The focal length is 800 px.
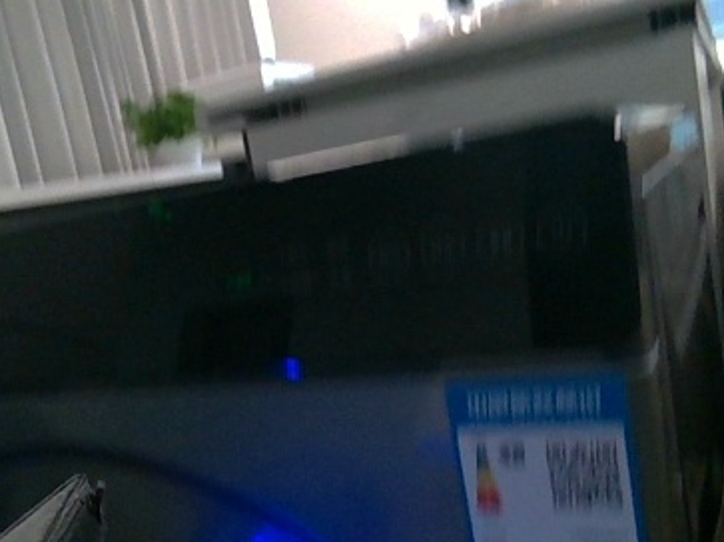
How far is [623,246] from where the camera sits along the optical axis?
26.5 centimetres

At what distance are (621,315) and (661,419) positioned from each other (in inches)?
1.54

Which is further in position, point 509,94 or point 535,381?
point 509,94

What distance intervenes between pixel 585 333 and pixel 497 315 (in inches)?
1.21

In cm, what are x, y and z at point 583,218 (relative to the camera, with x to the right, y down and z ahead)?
(7.4, -1.7, 26.9)

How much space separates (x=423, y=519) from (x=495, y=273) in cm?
10.3

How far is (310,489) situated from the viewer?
1.090 feet

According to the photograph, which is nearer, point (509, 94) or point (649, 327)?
point (649, 327)

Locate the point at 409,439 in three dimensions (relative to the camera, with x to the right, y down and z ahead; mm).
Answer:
(18, 65, 306)

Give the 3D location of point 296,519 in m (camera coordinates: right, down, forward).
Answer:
(-0.029, 0.108, 0.338)

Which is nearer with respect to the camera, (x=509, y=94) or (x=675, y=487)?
(x=675, y=487)

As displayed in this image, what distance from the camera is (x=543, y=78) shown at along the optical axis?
2.647ft

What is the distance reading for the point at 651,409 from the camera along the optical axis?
268mm

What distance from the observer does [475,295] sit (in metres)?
0.286

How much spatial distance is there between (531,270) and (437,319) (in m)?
0.039

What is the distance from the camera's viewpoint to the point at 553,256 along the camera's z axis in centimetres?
27.4

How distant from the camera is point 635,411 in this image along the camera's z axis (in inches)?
10.55

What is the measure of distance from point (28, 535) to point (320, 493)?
0.839 ft

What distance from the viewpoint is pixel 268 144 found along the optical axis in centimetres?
94.2

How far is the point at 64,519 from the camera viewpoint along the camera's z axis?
87 millimetres
